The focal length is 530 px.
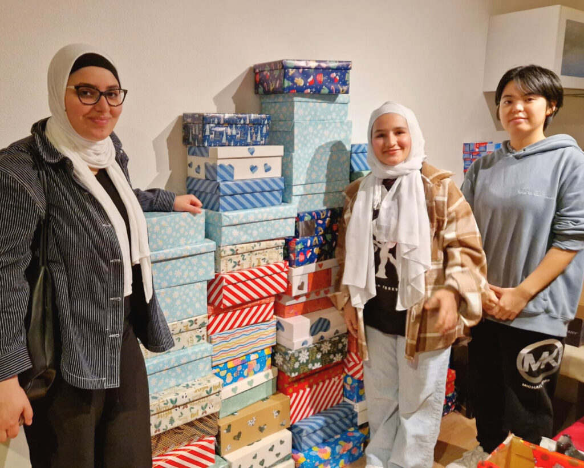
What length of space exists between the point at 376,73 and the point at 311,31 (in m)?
0.45

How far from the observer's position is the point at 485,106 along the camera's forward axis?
10.4ft

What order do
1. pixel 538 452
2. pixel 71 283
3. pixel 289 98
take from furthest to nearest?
pixel 289 98 > pixel 538 452 > pixel 71 283

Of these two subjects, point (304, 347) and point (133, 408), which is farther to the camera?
point (304, 347)

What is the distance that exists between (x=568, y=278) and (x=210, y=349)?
3.96 ft

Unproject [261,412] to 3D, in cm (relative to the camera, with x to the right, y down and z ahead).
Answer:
(-11, 65, 193)

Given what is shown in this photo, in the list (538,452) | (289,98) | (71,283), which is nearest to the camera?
(71,283)

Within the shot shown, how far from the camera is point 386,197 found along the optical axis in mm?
1836

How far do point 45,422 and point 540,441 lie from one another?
5.18 ft

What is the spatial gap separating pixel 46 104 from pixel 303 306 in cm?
113

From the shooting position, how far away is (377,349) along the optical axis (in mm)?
1964

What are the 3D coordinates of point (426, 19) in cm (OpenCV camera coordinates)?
(68, -108, 268)

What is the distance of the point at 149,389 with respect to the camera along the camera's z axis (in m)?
1.56

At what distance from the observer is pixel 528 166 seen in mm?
1749

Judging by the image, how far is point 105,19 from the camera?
5.36 ft

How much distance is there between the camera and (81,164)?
3.89 ft

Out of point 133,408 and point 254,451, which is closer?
point 133,408

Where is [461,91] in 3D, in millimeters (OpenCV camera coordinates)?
(955, -807, 2994)

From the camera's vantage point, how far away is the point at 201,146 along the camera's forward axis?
1.78 metres

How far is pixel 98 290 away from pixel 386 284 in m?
1.03

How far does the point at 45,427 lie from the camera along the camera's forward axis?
117 centimetres

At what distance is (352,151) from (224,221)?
64 centimetres
